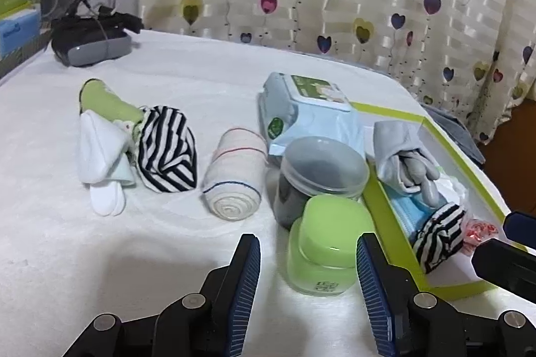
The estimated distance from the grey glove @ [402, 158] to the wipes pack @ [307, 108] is 10.0 cm.
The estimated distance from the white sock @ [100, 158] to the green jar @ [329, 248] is 17.5 cm.
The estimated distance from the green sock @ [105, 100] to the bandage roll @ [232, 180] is 15.8 cm.
